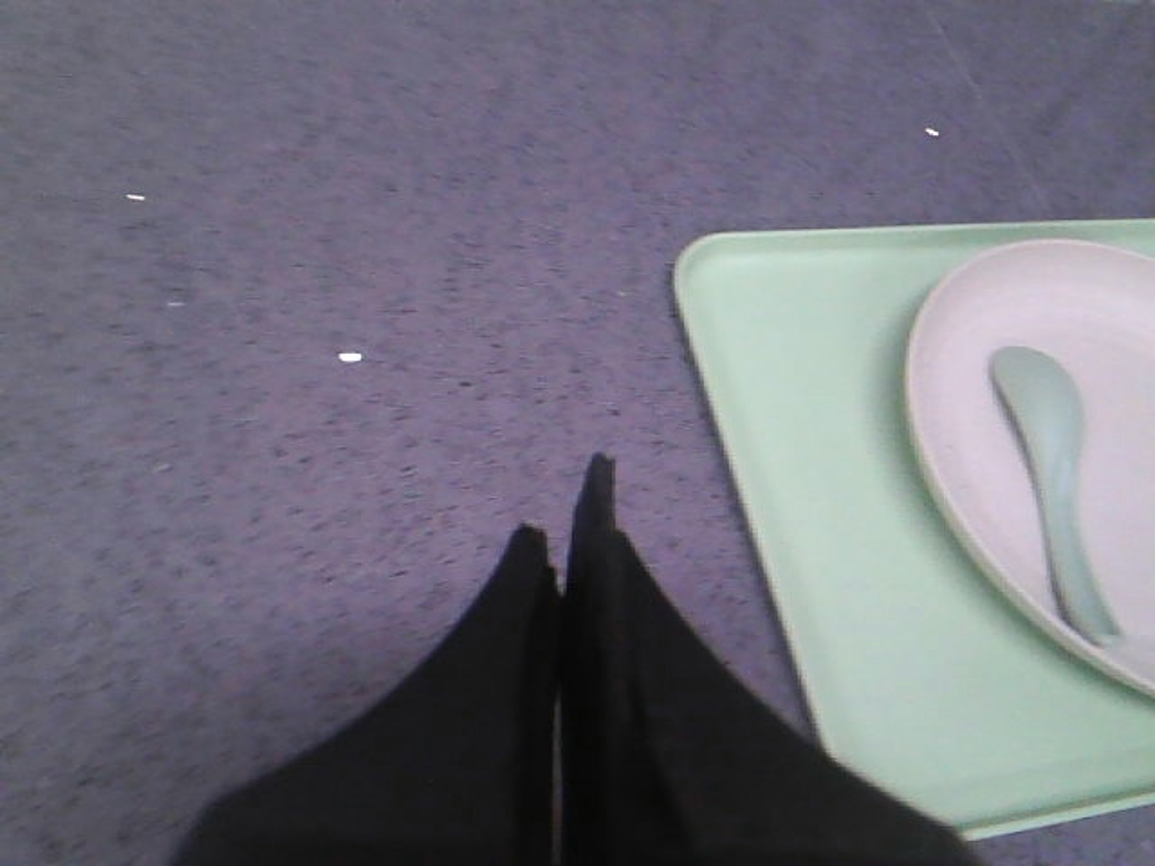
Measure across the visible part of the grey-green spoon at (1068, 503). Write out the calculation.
Actual size ≈ 13.1 cm
Edge pixels: (1024, 347), (1109, 642)
Size in pixels = √((1109 − 1024)² + (642 − 347)²) = 307 px
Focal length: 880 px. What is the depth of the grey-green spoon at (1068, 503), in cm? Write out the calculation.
Depth = focal length × actual size / size in pixels = 880 × 13.1 / 307 = 37.6 cm
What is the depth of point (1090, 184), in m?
0.509
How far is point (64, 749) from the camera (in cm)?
27.7
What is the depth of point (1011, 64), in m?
0.566
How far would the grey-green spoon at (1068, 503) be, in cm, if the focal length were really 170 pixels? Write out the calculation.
Depth = focal length × actual size / size in pixels = 170 × 13.1 / 307 = 7.3 cm
